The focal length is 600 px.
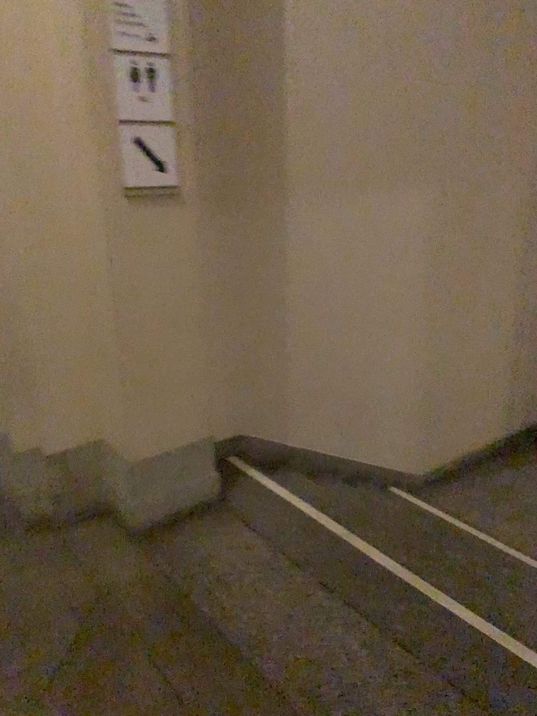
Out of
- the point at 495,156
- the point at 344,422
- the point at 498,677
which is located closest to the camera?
the point at 498,677

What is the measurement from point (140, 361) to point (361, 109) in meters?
1.86

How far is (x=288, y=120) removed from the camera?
291 cm

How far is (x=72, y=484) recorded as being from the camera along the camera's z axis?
256 centimetres

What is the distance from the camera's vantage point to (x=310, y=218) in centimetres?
314

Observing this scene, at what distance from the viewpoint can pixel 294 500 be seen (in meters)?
2.69

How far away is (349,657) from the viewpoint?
1860 millimetres

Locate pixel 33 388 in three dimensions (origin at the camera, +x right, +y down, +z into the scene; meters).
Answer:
(-0.95, 0.13, 2.42)

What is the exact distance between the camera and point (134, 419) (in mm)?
2367

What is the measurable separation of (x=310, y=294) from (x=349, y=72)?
1.14 m

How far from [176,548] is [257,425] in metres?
1.01

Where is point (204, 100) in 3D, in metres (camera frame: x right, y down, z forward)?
(-0.29, -1.11, 2.61)

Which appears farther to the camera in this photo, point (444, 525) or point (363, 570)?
point (444, 525)

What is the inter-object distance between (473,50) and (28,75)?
8.74 feet

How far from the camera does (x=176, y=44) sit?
2098 mm

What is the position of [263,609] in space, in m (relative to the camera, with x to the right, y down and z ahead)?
(-0.02, 0.87, 2.06)

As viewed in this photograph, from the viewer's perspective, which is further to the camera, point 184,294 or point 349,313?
point 349,313

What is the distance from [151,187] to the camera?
2.17 metres

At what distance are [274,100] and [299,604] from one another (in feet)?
7.23

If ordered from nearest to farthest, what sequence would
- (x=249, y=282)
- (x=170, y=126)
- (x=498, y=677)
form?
1. (x=498, y=677)
2. (x=170, y=126)
3. (x=249, y=282)

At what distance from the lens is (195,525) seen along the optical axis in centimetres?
254

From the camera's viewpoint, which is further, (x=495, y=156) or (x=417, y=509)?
(x=495, y=156)

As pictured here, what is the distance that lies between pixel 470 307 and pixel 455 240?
1.75ft
